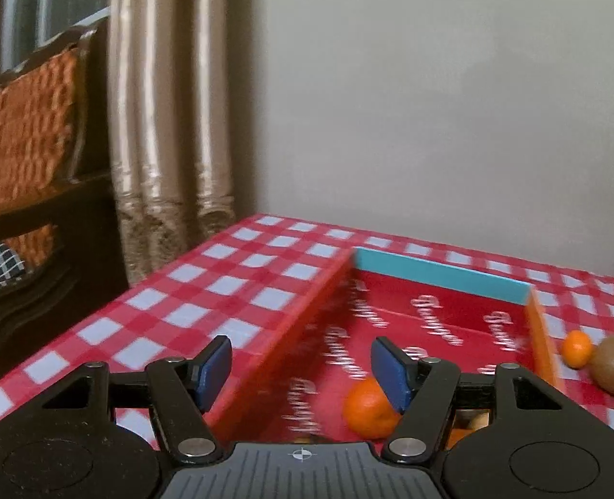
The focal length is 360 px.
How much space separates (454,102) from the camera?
0.446 metres

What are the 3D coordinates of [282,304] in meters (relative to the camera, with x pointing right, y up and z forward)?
(-0.023, -0.052, 0.334)

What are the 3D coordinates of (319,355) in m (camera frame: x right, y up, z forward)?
(0.009, -0.080, 0.264)

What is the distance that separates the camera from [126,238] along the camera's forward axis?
55.8 cm

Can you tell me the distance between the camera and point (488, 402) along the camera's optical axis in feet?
0.276

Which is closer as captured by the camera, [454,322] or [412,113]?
[454,322]

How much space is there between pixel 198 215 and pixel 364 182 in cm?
27.7

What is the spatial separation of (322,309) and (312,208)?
35.8 centimetres

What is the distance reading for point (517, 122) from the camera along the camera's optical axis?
41.8cm

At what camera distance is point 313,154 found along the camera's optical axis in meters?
0.566

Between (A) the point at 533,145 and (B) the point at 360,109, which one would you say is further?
(B) the point at 360,109

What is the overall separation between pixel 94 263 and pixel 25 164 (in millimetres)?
317

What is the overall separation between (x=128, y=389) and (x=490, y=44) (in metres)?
0.540

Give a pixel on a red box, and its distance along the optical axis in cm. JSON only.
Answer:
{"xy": [288, 324], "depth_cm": 21.3}

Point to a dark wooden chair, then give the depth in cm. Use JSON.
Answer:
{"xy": [14, 141], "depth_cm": 64.8}

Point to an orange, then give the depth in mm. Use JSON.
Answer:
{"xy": [367, 408], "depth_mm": 182}

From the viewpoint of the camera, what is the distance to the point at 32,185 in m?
0.594

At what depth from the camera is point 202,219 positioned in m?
0.581

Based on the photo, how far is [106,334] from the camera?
0.278 m

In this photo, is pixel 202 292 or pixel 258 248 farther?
pixel 258 248
